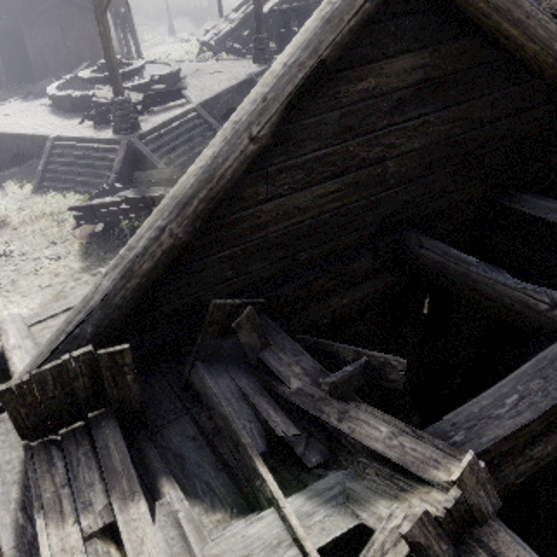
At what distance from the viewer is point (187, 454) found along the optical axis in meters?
4.47

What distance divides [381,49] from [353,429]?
12.0 ft

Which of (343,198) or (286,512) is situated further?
(343,198)

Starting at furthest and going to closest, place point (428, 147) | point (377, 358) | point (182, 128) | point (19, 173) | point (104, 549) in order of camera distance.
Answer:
point (19, 173)
point (182, 128)
point (428, 147)
point (377, 358)
point (104, 549)

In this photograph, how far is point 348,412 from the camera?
433 cm

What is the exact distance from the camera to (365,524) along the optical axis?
373 centimetres

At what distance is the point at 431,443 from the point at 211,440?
5.60 feet

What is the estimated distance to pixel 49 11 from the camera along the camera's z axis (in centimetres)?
3478

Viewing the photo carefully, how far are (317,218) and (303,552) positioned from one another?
341 centimetres

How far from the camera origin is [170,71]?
75.1 feet

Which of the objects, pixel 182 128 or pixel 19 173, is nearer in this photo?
pixel 182 128

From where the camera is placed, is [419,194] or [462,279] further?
[419,194]

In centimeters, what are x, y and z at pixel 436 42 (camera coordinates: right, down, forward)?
(159, -244, 590)

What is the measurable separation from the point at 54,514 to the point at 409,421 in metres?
5.46

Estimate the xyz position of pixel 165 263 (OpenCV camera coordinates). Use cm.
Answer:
(-105, -14, 494)

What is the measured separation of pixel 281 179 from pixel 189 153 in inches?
569

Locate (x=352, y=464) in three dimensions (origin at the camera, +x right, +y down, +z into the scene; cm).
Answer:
(49, 132, 414)

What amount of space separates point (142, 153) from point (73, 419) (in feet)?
47.7

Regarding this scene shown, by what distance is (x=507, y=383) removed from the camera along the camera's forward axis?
4.65 m

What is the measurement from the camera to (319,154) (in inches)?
224

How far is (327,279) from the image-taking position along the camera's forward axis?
6.21 m

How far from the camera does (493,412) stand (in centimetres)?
442

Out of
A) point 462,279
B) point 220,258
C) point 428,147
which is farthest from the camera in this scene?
point 428,147
